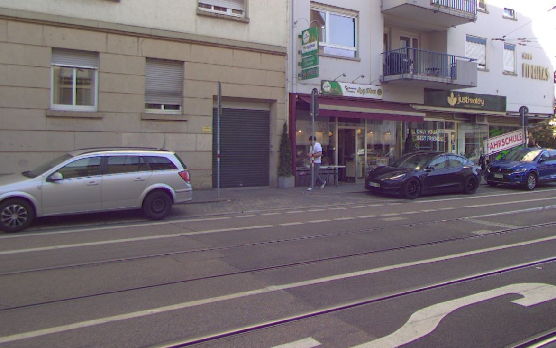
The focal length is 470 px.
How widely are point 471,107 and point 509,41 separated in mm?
4625

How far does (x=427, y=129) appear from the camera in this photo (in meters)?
21.3

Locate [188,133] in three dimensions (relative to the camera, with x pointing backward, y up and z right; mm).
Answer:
(-14831, 1233, -2790)

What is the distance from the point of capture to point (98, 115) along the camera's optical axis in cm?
1348

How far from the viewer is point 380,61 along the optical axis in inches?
735

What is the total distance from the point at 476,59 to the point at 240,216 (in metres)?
16.9

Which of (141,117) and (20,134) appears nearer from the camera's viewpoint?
(20,134)

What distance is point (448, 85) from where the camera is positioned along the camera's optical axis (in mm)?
20578

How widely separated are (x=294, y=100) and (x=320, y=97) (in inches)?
38.8

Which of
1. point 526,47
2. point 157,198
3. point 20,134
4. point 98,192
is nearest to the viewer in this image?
point 98,192

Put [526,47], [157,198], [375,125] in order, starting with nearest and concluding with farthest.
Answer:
1. [157,198]
2. [375,125]
3. [526,47]

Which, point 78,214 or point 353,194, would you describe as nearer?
point 78,214

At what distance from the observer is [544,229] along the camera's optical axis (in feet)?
26.1

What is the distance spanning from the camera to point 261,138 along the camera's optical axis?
16574mm

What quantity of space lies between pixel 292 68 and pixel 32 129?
833cm

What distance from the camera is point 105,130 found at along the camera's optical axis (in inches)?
536

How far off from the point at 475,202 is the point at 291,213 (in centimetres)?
504

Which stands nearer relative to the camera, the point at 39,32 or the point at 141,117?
the point at 39,32

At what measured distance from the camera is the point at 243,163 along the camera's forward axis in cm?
1620

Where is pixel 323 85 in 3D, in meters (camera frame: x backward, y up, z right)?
(-17.27, 3.17, 1.71)

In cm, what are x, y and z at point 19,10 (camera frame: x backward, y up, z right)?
(-1226, 407, -668)

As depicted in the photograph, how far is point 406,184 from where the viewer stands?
47.7 feet

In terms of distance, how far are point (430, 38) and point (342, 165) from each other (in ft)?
24.5
